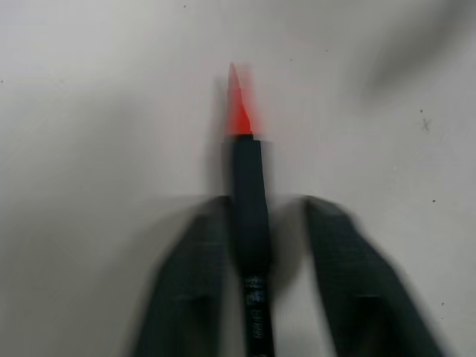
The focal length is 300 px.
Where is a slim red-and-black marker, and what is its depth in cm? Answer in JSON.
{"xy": [248, 215], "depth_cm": 9.1}
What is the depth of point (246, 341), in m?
0.086
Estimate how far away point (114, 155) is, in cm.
10.1
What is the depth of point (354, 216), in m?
0.101
